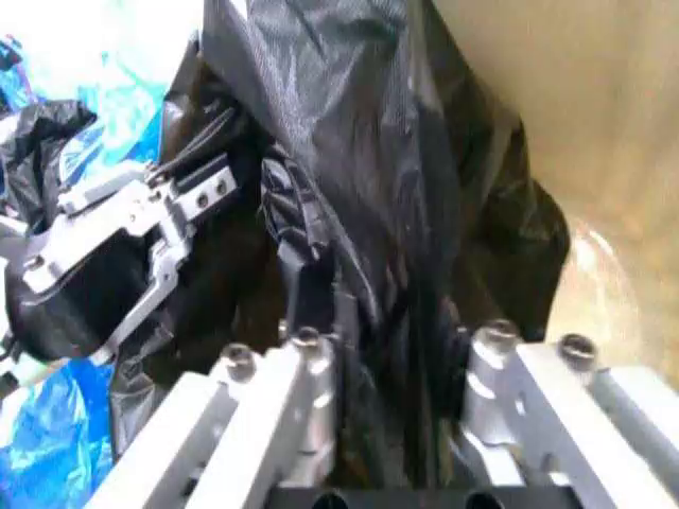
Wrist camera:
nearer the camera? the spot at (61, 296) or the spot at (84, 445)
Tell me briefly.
Going with the spot at (61, 296).
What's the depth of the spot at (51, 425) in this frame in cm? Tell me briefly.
The camera is 53.0 cm from the spot at (51, 425).
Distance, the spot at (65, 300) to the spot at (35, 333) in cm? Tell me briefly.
Estimated: 1.5 cm.
